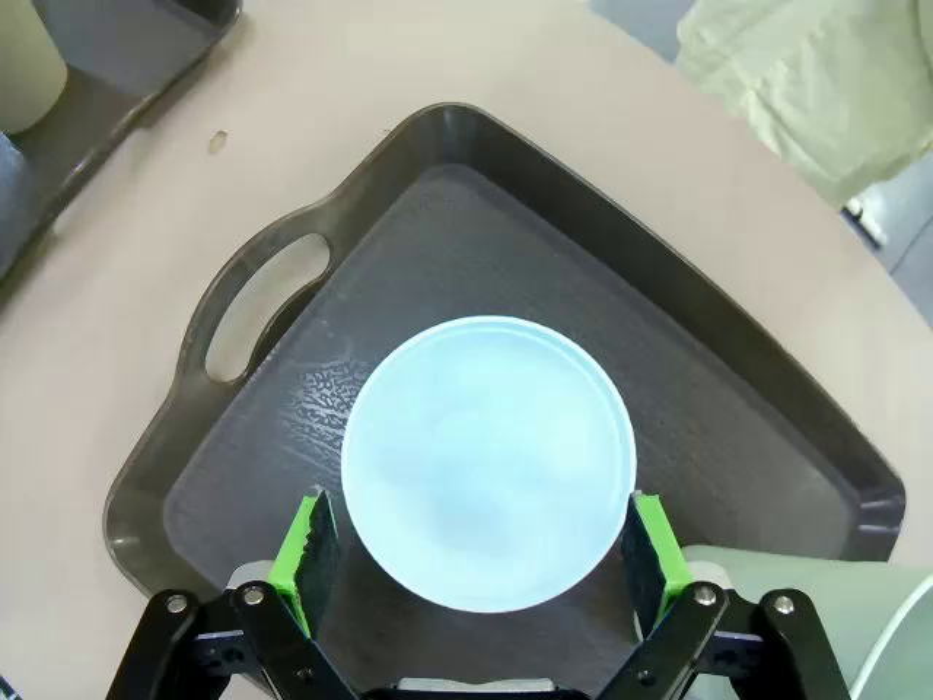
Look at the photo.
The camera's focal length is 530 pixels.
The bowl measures 11.1 centimeters across.
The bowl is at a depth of 19.4 centimeters.
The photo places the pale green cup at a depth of 11.6 centimeters.
